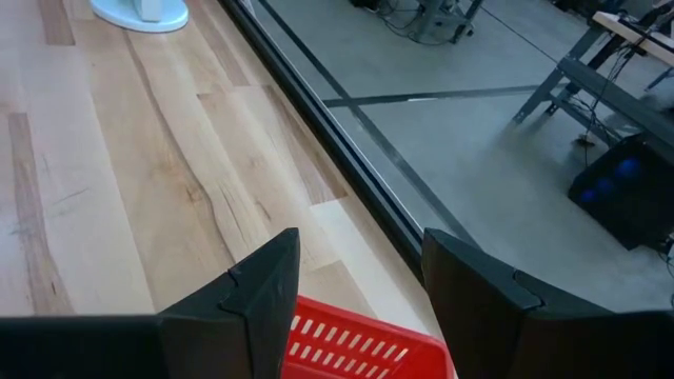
gripper centering move for the red slotted bin at (348, 342)	4 millimeters to the left; 92 millimeters down
the red slotted bin at (348, 342) distance from viewpoint	190 millimeters
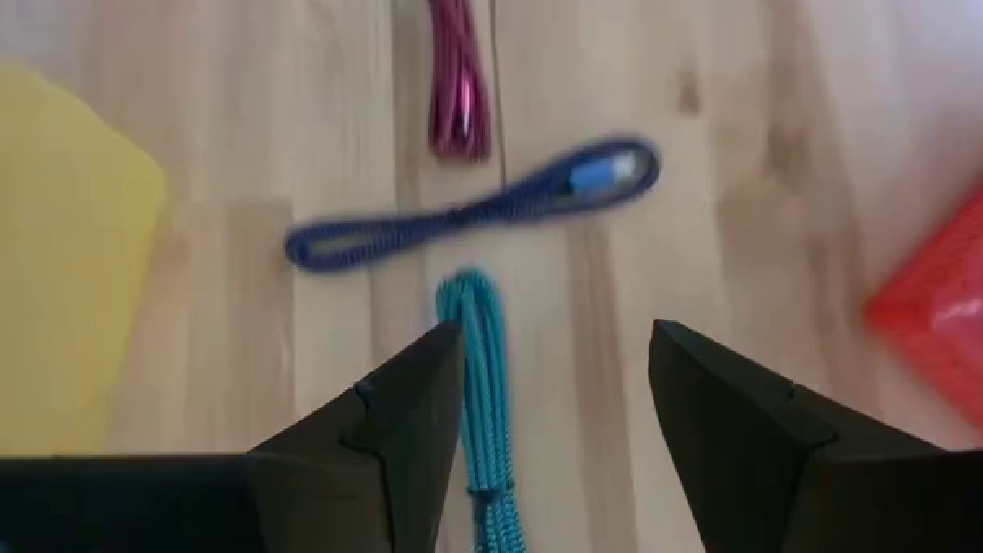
the red basket at (975, 308) distance from viewpoint	192 millimeters
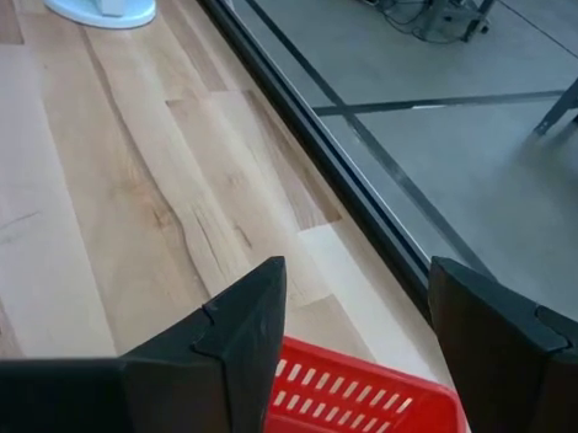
the red basket at (354, 390) distance from viewpoint	189 millimeters
